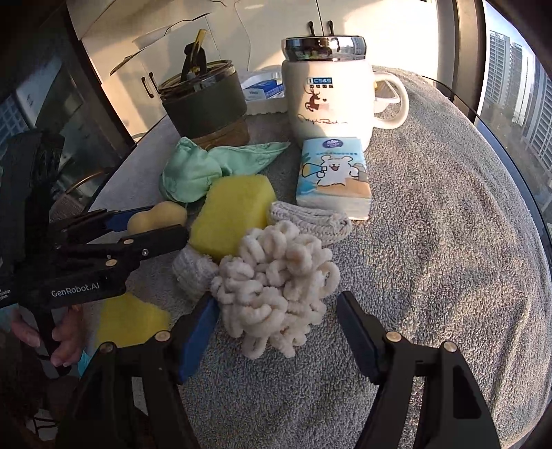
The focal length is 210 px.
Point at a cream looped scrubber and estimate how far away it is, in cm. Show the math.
Pixel: (276, 283)
Endpoints: (235, 338), (314, 235)
Size in the image = √((314 − 235)² + (338 − 235)²) = 130 px
Physical size ≈ 6.7 cm
Depth = focal length × physical size ÷ size in the image = 210 × 6.7 ÷ 130 = 10.8 cm
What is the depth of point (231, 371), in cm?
11.0
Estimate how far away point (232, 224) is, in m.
0.14
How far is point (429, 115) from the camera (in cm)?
21.7
